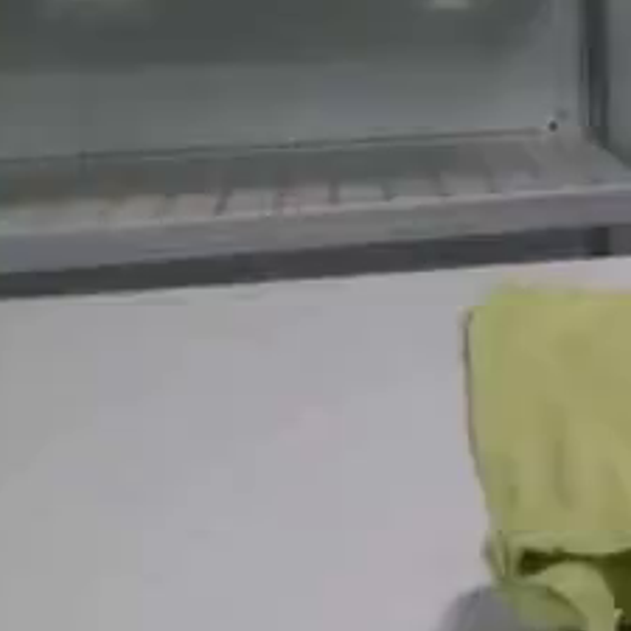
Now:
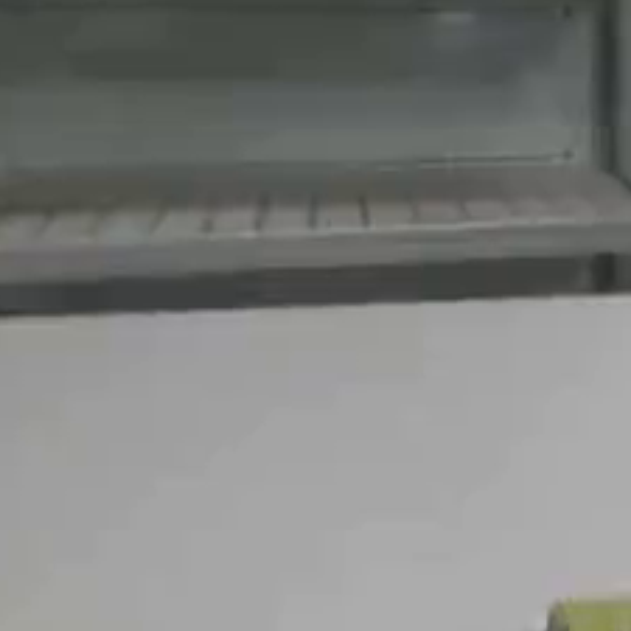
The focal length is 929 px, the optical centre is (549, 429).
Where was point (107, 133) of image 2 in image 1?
[68, 120]
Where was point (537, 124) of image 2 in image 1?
[523, 96]
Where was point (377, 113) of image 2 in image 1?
[352, 89]
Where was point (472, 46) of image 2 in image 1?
[451, 14]
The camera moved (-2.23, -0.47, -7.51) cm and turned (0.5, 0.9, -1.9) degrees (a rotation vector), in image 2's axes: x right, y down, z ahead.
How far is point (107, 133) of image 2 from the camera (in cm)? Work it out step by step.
Match in image 1: (68, 120)
Lens distortion: small
Corrected for the turn = (68, 120) rotated by (-0.5, -0.9, 1.9) degrees = (61, 110)
Shift in x = 61 - 107 = -46 px
Pixels from centre = 61 - 549 = -488 px
Depth = (focal length * move right - pixels from centre * move ahead) / shift = (929 * (-2.23) - (-488) * (-7.51)) / (-46) = (-2071.67 - 3664.88) / (-46) = -5736.55 / (-46) = 124.7 cm
